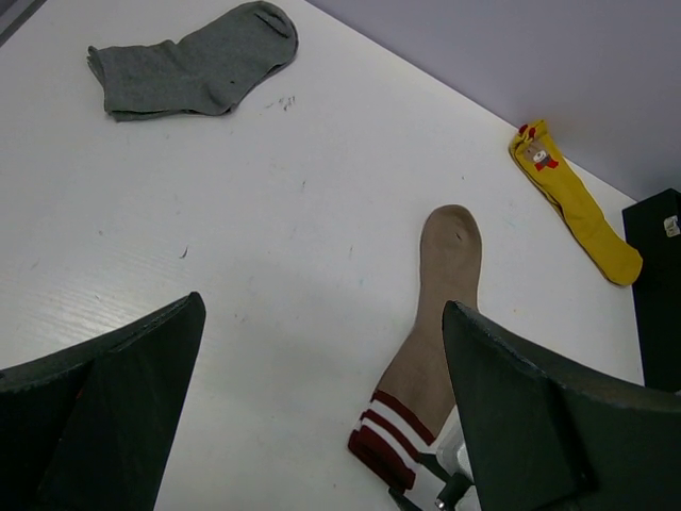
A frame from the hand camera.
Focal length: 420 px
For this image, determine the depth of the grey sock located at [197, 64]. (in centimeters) 43.4
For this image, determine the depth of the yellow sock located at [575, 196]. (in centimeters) 60.7
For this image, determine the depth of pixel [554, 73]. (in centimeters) 54.3
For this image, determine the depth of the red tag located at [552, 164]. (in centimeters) 61.4
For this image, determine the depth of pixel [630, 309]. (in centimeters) 59.1
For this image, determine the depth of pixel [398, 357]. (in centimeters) 41.9
